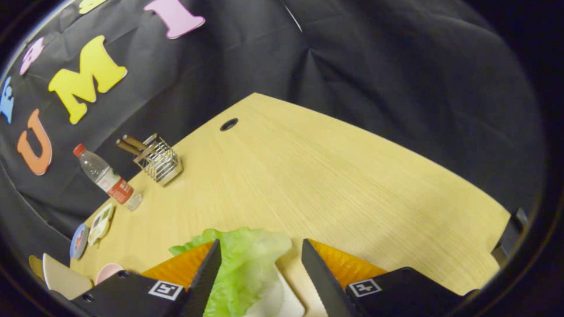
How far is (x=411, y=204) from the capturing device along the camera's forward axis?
160mm

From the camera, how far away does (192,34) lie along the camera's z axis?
1.705ft

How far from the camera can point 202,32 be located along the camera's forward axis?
1.756 feet

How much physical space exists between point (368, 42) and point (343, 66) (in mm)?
190

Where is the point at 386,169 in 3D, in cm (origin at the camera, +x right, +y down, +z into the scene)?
(13.0, 1.6, 20.7)

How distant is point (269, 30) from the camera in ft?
2.105

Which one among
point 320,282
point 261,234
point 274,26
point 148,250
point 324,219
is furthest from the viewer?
point 274,26

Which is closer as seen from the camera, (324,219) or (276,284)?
(276,284)

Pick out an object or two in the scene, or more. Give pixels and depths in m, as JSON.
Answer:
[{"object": "bench", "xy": [331, 178], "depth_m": 0.232}, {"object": "lettuce leaf", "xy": [243, 271], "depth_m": 0.140}]

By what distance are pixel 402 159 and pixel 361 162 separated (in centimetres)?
5.8

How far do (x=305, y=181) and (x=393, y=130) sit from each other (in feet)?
1.933

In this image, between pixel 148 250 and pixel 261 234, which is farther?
pixel 148 250

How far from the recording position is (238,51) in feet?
2.125

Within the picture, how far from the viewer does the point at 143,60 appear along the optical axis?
47.4cm

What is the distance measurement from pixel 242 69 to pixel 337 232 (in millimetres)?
765

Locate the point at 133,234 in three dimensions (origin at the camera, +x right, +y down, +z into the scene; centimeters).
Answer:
(-31.2, 18.9, 27.3)

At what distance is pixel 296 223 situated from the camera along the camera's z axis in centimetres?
19.9

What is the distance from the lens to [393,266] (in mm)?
118
